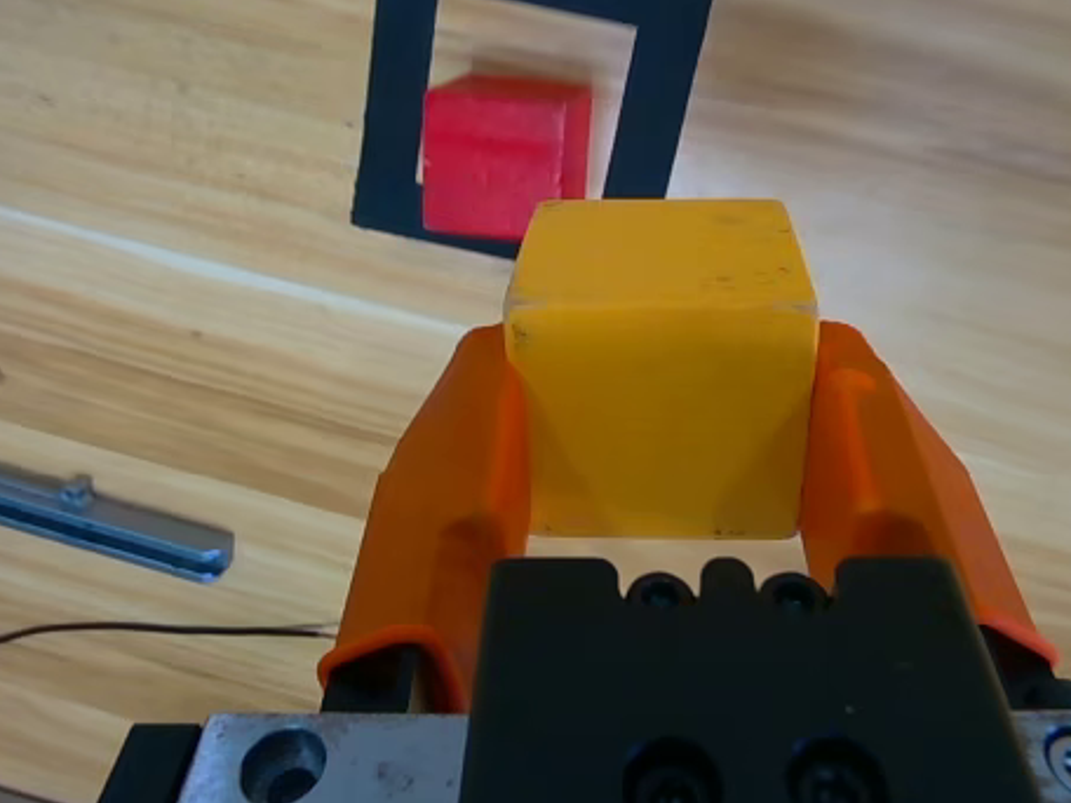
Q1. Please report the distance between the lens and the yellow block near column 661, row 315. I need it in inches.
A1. Roughly 4.8 inches from the viewpoint.

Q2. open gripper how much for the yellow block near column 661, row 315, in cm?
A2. I'd estimate 4.1 centimeters.

